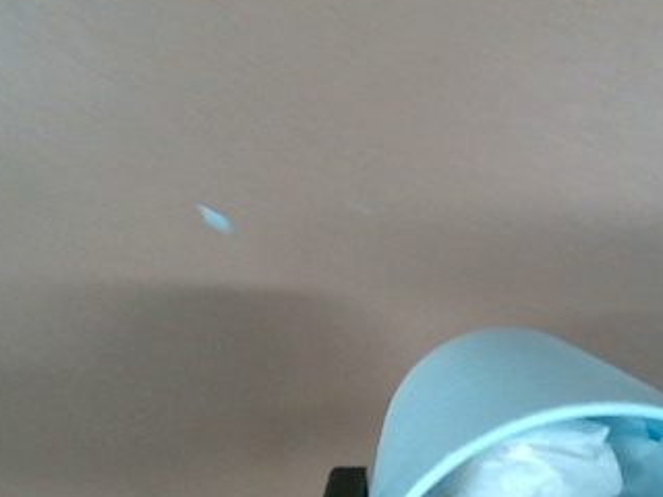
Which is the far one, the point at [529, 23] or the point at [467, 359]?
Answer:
the point at [529, 23]
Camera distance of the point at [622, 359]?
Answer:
around 28.3 cm
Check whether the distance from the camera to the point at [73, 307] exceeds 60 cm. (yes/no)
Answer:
no
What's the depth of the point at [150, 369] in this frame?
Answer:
around 27.6 cm
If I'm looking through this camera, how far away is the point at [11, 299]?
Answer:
around 27.1 cm
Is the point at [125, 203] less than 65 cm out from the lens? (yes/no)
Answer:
yes
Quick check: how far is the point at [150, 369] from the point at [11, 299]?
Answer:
around 4.9 cm
